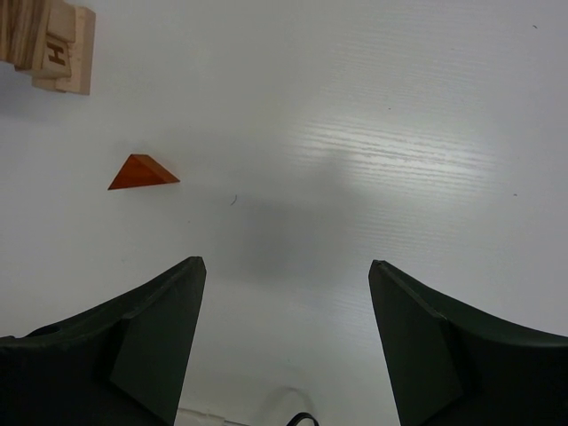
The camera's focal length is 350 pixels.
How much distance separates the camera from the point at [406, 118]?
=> 11.8 in
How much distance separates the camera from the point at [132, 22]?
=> 12.5 in
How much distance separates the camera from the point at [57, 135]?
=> 13.5 in
